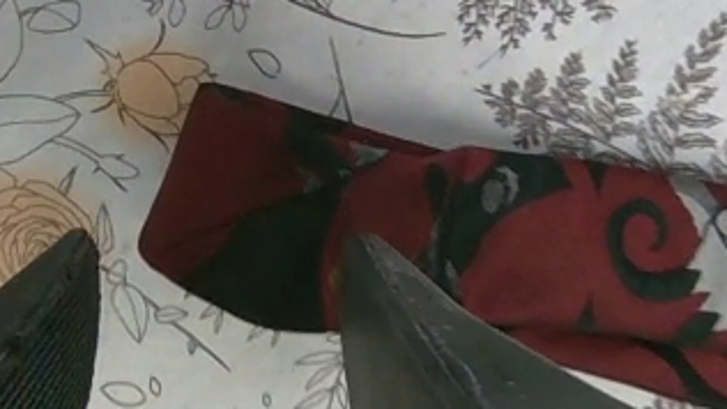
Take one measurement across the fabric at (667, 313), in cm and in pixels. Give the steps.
Real size ≈ 4.3 cm
Opposite edges: (653, 390), (694, 180)
Size in pixels = √((694 − 653)² + (390 − 180)²) = 214 px
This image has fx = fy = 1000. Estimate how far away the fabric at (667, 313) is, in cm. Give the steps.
Distance from the camera = focal length × real size / size in pixels = 1000 × 4.3 / 214 = 20.1 cm
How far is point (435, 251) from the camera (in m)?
0.184
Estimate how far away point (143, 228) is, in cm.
19.0
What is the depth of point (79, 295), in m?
0.126
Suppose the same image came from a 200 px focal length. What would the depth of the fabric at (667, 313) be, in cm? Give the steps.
Distance from the camera = focal length × real size / size in pixels = 200 × 4.3 / 214 = 4.0 cm
